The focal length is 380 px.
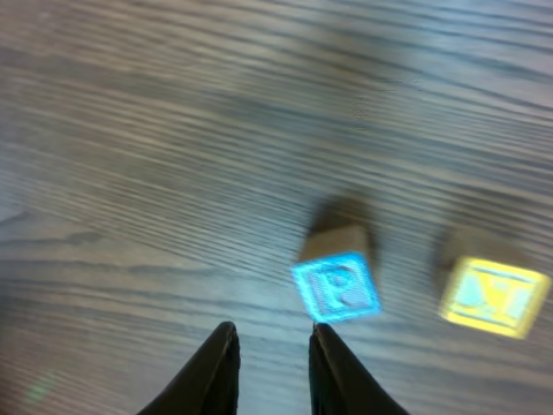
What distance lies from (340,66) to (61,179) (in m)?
0.16

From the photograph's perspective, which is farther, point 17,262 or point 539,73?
point 17,262

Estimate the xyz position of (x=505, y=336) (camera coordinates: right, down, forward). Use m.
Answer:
(0.111, 0.063, 0.182)

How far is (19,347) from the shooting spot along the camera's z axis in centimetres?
26.3

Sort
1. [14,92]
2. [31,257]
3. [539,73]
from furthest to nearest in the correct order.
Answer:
[31,257], [14,92], [539,73]

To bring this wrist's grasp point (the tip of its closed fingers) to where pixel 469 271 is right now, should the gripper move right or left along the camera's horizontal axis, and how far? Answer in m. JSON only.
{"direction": "right", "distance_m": 0.075}

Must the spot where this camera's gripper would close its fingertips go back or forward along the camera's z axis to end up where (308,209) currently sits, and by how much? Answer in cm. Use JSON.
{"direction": "forward", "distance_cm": 8.6}

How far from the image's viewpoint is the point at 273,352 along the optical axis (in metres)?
0.21

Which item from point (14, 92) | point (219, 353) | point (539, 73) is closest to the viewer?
point (219, 353)

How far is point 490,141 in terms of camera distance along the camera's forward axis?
0.506ft

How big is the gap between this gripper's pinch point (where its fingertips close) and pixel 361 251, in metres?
0.07

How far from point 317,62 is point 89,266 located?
0.575ft

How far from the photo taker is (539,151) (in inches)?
5.97

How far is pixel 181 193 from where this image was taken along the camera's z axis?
19.3 cm

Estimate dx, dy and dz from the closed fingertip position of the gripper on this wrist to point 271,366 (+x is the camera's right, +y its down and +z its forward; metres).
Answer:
(-0.002, 0.058, 0.124)

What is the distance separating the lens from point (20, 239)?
228 mm

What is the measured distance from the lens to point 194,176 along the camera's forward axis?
0.618ft

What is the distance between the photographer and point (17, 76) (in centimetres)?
19.1

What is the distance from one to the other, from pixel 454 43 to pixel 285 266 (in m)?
0.12

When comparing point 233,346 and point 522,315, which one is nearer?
point 233,346

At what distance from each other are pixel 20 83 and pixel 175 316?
0.500 ft

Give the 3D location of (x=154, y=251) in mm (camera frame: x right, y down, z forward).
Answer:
(-68, 25, 209)

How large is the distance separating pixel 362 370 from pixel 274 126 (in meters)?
0.12

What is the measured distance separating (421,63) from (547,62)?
4.5cm

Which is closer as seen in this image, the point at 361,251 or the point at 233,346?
the point at 233,346

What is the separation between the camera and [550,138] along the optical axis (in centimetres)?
14.9

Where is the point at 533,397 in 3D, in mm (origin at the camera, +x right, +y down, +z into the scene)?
(131, 96, 190)
